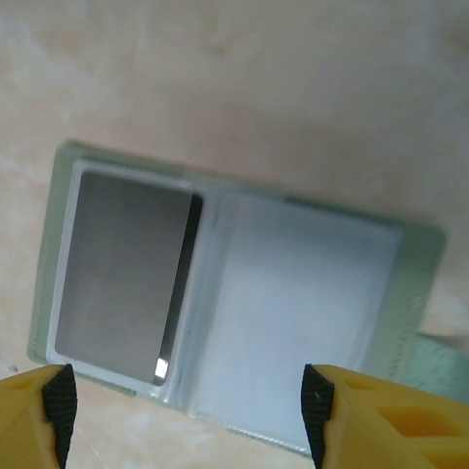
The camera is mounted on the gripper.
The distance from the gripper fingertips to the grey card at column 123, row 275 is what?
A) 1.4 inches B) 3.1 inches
B

